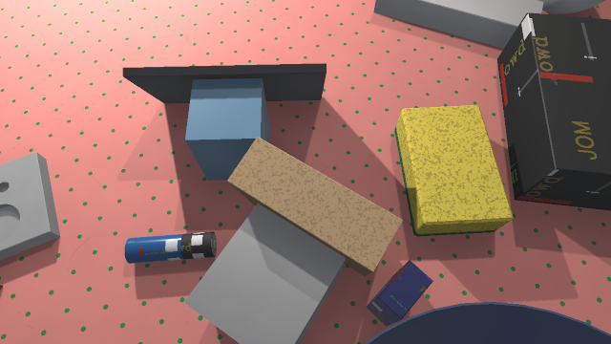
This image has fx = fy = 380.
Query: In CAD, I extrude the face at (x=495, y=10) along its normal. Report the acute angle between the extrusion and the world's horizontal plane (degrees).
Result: 90
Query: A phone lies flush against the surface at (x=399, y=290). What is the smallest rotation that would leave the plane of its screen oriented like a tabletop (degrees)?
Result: 0
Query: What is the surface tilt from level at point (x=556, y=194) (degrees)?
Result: 90
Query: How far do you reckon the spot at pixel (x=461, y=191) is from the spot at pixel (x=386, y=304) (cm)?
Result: 12
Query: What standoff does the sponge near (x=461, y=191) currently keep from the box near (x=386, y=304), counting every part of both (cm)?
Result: 4
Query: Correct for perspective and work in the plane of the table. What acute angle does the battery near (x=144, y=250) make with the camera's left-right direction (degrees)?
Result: 4
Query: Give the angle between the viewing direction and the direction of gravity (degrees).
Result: 26
